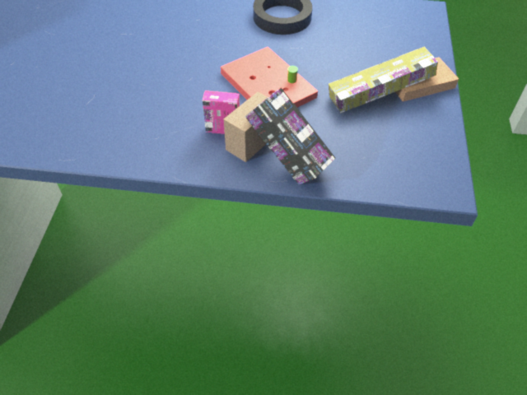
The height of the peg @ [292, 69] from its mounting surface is 2.3 cm.
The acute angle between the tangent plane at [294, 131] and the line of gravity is 54°.
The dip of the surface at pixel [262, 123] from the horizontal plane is 90°.
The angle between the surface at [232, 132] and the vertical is 0°.
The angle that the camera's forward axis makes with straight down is 38°.
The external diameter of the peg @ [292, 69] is 1.6 cm.
